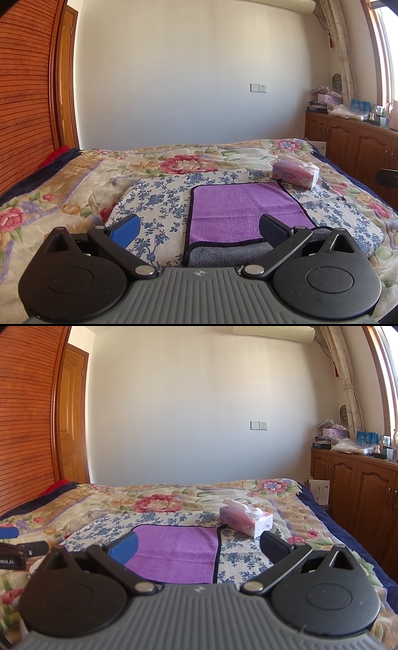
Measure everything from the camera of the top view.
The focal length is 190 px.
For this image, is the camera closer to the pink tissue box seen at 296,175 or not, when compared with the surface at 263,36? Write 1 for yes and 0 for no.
1

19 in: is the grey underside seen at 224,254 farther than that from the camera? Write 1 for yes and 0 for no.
0

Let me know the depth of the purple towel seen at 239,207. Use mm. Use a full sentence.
In this image, the depth of the purple towel seen at 239,207 is roughly 453 mm.

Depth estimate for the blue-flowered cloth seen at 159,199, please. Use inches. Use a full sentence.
The distance between the lens and the blue-flowered cloth seen at 159,199 is 20.2 in.

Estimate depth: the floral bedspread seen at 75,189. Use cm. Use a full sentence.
The distance between the lens and the floral bedspread seen at 75,189 is 56.0 cm.

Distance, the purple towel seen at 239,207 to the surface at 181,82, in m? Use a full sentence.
A straight line from the purple towel seen at 239,207 to the surface at 181,82 would be 1.523 m long.

